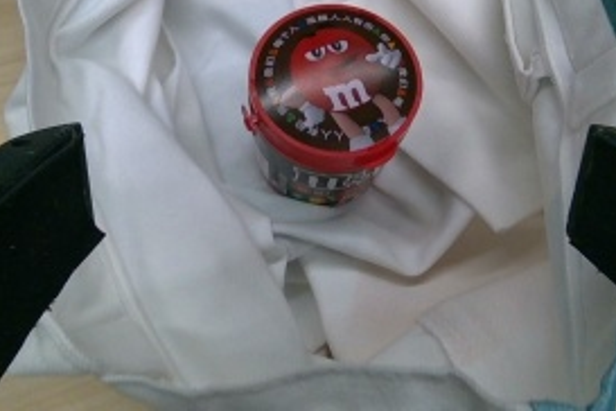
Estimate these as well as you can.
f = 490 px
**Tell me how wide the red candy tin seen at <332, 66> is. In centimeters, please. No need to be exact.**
6 cm.

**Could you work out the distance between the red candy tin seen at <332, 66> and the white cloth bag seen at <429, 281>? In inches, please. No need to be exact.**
4 in.

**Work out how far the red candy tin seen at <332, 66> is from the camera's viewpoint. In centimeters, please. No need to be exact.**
18 cm.

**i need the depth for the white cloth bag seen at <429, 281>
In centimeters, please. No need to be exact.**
22 cm.

